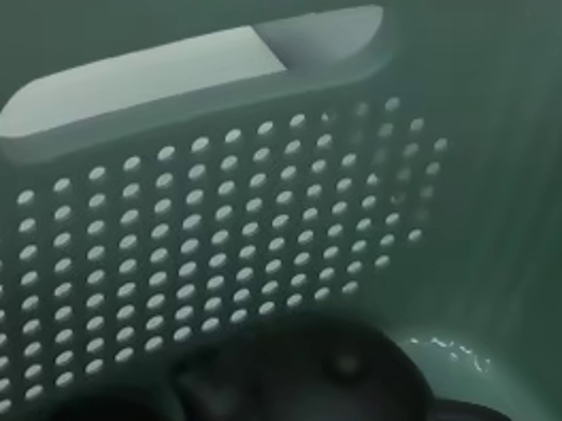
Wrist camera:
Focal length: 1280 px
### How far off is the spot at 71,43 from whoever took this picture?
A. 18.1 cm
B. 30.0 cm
B

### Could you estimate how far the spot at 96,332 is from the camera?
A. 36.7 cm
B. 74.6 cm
A

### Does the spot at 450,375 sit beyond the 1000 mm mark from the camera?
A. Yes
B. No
B

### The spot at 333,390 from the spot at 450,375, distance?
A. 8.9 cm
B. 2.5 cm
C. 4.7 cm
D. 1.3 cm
A

